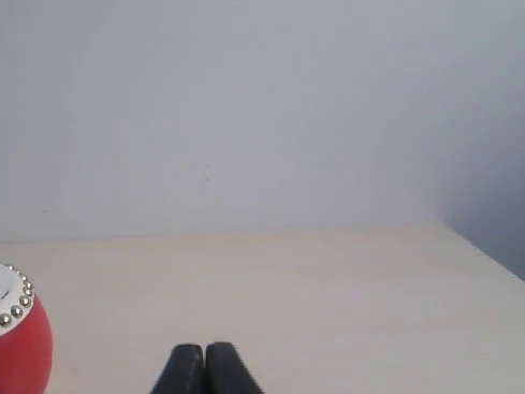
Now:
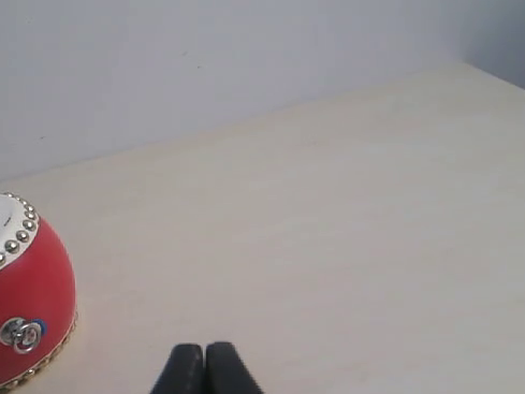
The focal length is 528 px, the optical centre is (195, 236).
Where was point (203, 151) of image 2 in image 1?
[195, 254]
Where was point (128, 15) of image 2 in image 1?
[152, 121]
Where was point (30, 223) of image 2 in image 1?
[26, 300]
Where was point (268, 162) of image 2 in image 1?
[255, 278]
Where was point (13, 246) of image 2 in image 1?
[6, 320]
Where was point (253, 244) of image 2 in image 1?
hidden
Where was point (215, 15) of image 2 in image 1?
[229, 137]
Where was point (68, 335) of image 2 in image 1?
out of view
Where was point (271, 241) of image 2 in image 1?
[247, 357]
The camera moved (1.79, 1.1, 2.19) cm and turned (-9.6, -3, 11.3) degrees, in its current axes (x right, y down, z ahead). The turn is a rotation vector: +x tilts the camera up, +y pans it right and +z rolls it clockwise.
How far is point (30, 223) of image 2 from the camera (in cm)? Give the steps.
In image 1: (26, 300)
Lens distortion: small
Corrected for the turn = (26, 300) rotated by (9.6, 3, -11.3) degrees = (64, 240)
Parallax in x = 64 − 30 = 34 px
Pixels from centre = 64 − 195 = -131 px
Depth = (focal length × move right − pixels from centre × move ahead) ÷ parallax = (528 × 1.79 − (-131) × 2.19) ÷ 34 = (945.12 − (-286.89)) ÷ 34 = 1232.01 ÷ 34 = 36.2 cm
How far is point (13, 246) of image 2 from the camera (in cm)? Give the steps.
In image 1: (6, 320)
Lens distortion: small
Corrected for the turn = (6, 320) rotated by (9.6, 3, -11.3) degrees = (50, 262)
Parallax in x = 50 − 13 = 37 px
Pixels from centre = 50 − 195 = -145 px
Depth = (focal length × move right − pixels from centre × move ahead) ÷ parallax = (528 × 1.79 − (-145) × 2.19) ÷ 37 = (945.12 − (-317.55)) ÷ 37 = 1262.67 ÷ 37 = 34.1 cm
